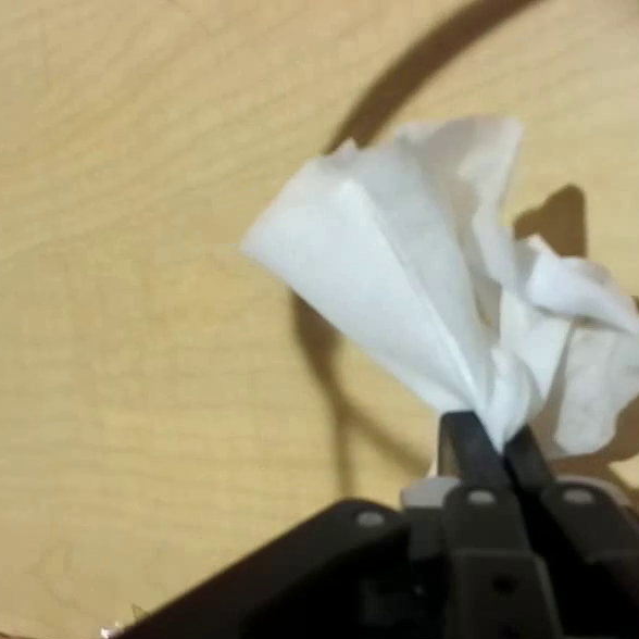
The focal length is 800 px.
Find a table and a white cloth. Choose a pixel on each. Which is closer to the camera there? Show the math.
Table: at (26, 358), depth ≈ 33.0 cm
White cloth: at (386, 255), depth ≈ 15.4 cm
Comparison: 15.4 < 33.0
Answer: white cloth
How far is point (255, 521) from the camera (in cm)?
26.6
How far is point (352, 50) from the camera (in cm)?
21.9
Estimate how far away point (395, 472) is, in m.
0.23
